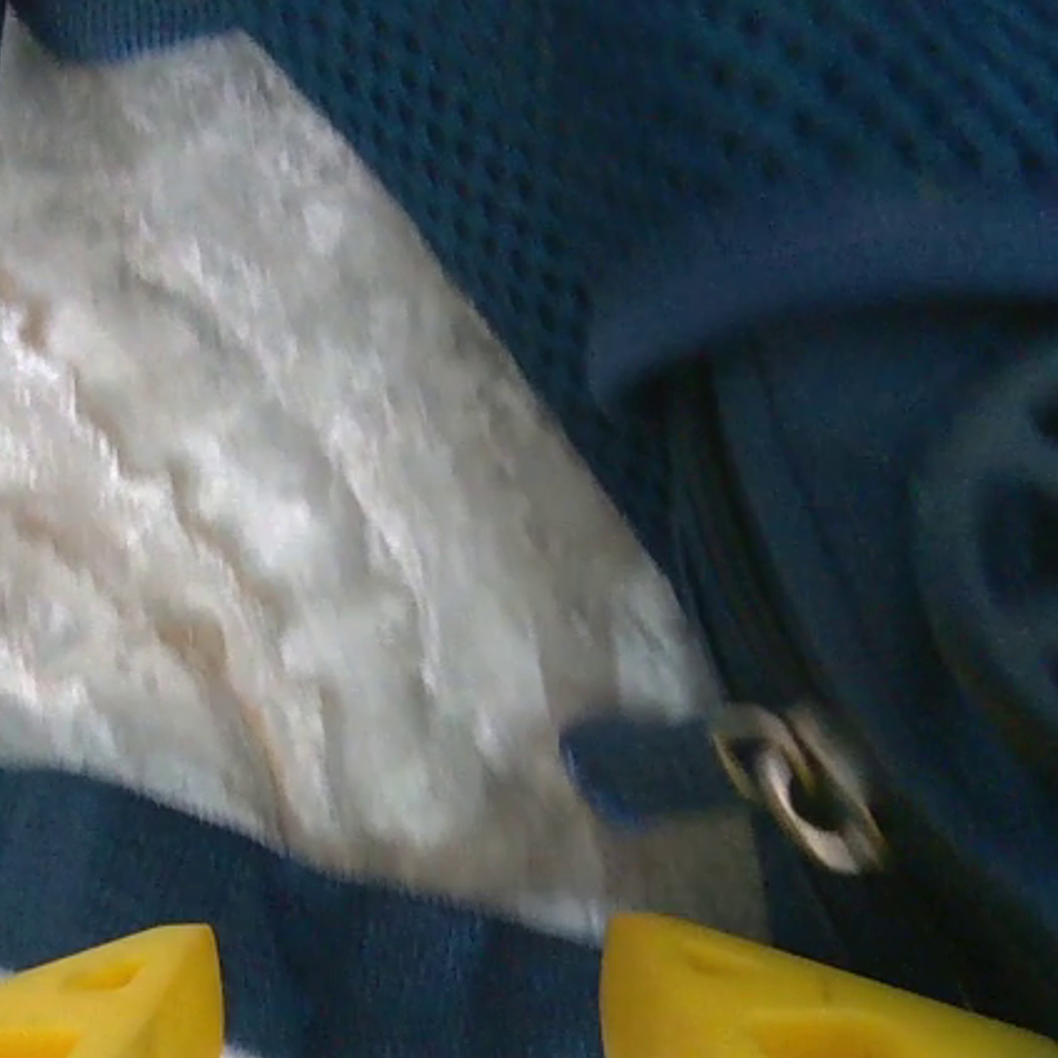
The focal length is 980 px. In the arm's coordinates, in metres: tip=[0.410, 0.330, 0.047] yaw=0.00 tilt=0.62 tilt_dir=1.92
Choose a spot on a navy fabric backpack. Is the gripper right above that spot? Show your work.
Navy fabric backpack: pixel (849, 250)
Where the gripper would land: (459, 921)
Gap right in the picture ~ 0.039 m
Gap up in the picture ~ 0.059 m
Picture right, in the arm's axes = (cos(yaw), sin(yaw)) = (cos(0.00), sin(0.00)) = (1.000, 0.000)
Picture up, in the arm's axes = (-sin(yaw), cos(yaw)) = (0.000, 1.000)
Move = gap right * picture right + gap up * picture up = 0.039 * (1.000, 0.000) + 0.059 * (0.000, 1.000) = (0.039, 0.059) m
Target = tip + move = (0.410, 0.330) + (0.039, 0.059) = (0.449, 0.389) m
Length of the move = sqrt(0.039**2 + 0.059**2) = 0.071 m
Lined up (within 0.02 m)? 0.071 >= 0.02, so no
